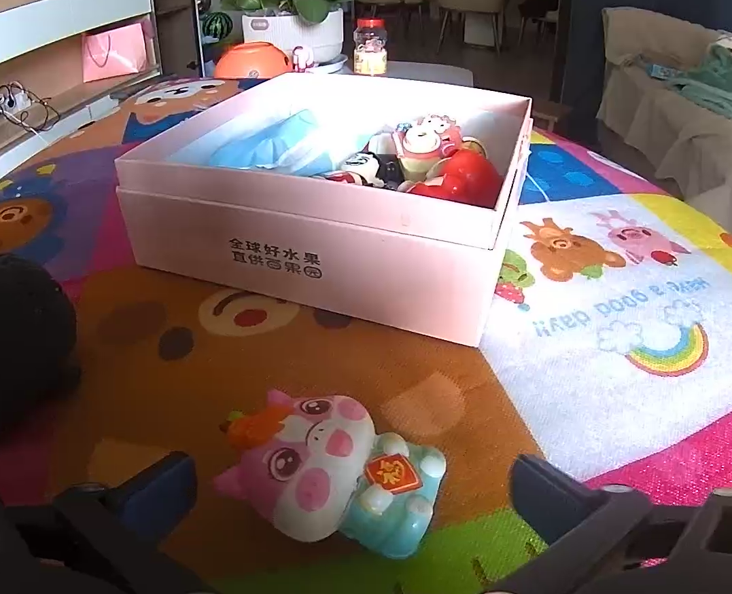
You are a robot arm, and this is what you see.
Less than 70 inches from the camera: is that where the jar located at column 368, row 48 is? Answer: Yes
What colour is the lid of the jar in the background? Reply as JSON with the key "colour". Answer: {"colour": "red"}
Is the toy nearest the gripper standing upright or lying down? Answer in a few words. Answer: Lying down
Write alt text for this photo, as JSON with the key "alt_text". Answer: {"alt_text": "A pink and teal cartoon animal toy lies on a colourful cartoon-print cloth between the dark jaws of a gripper, in front of an open pale pink box holding more toys."}
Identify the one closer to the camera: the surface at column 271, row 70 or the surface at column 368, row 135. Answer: surface at column 368, row 135
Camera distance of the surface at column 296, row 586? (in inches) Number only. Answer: 5.3
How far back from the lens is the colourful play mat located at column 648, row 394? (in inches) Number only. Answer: 7.6
